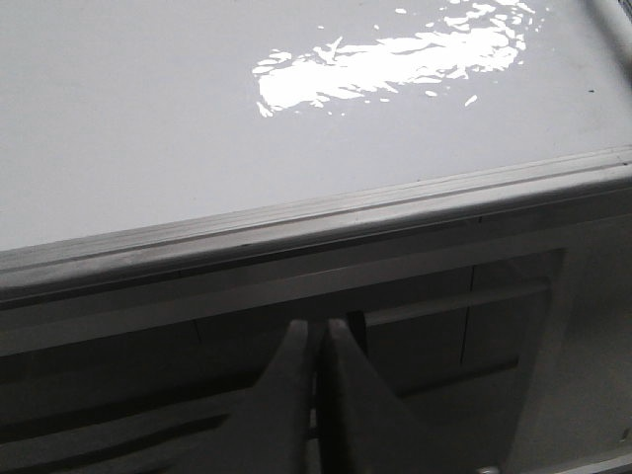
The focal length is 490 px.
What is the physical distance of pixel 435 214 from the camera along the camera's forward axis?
24.1 cm

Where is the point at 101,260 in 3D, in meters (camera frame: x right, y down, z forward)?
(-0.098, 0.020, 0.224)

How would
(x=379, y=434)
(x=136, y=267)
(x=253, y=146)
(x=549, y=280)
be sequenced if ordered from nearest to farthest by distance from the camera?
(x=379, y=434)
(x=136, y=267)
(x=253, y=146)
(x=549, y=280)

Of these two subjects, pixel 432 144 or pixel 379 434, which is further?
pixel 432 144

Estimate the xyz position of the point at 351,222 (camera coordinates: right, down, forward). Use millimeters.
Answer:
(17, 3, 236)

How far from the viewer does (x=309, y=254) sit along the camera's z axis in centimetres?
24.7

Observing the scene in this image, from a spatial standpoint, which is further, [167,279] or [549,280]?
[549,280]

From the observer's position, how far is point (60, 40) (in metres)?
0.250

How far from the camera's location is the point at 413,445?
0.222 feet

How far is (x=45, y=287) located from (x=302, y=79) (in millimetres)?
158

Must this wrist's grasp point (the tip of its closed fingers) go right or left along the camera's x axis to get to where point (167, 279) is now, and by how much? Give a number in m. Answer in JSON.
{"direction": "left", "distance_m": 0.072}

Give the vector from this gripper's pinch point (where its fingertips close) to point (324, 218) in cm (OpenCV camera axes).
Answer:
(0.4, -3.2, 12.1)

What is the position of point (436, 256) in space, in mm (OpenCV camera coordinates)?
(68, 22, 274)

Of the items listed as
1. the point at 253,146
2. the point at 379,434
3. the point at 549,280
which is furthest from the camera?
the point at 549,280

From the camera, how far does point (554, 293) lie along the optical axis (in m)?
0.364

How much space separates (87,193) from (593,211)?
0.265m

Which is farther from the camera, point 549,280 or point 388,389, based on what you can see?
point 549,280

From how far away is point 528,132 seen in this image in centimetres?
25.7

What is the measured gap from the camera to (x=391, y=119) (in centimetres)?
25.4

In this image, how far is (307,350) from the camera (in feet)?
0.315

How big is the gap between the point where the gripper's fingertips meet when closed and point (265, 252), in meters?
0.122

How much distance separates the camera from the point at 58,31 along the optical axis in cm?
25.1

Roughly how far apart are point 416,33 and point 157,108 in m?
0.143

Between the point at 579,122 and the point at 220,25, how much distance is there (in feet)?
0.644

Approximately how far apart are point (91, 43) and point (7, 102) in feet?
0.163

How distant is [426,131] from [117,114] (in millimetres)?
157

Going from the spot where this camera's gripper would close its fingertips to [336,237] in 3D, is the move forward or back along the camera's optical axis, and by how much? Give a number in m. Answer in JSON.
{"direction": "forward", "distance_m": 0.122}
